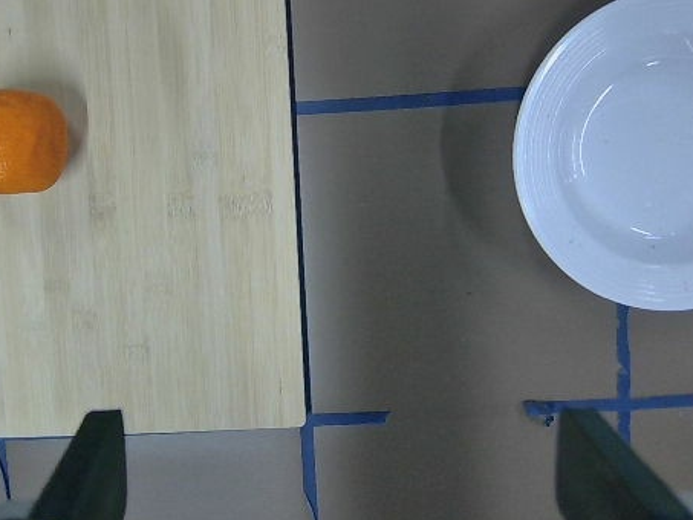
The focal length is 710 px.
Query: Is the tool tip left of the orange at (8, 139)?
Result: No.
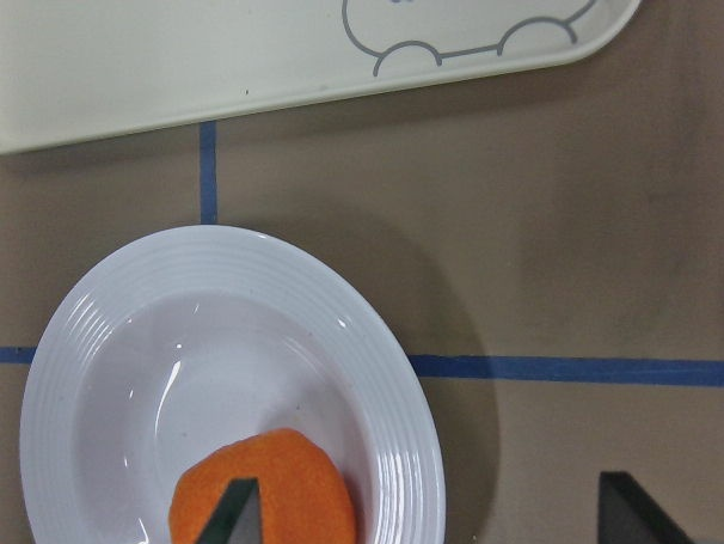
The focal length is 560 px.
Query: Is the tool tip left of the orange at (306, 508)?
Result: No.
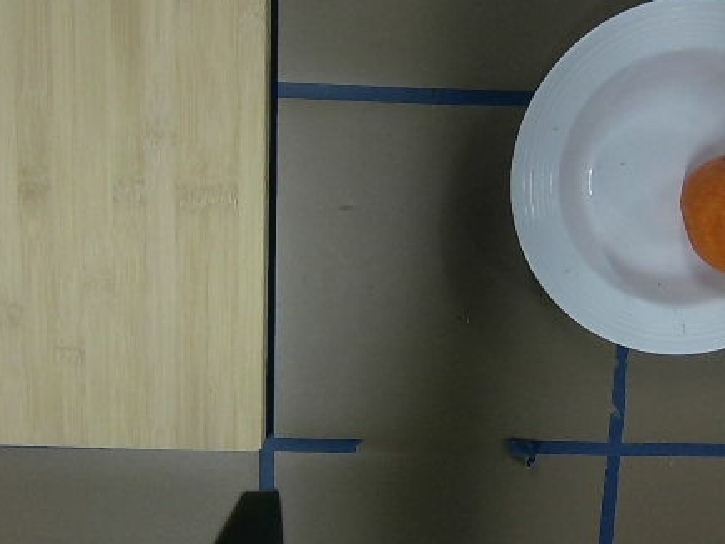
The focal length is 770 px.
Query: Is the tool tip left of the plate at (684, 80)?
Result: Yes.
